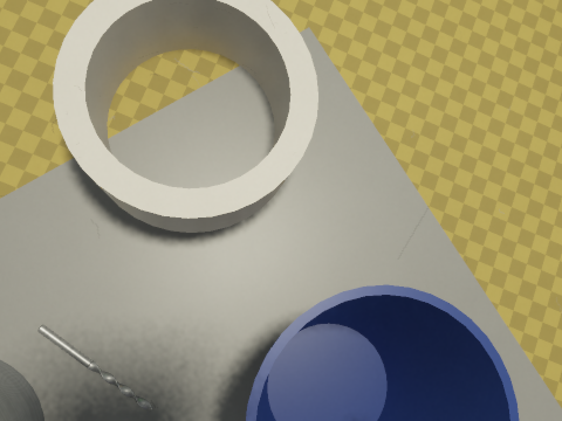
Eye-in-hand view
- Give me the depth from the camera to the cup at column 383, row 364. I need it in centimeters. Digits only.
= 24.7
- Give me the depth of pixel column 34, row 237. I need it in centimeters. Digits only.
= 23.9
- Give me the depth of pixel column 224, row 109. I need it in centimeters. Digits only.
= 25.9
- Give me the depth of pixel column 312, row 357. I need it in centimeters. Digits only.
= 24.3
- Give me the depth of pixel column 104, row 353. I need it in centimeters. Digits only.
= 23.6
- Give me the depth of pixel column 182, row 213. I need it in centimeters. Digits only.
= 20.1
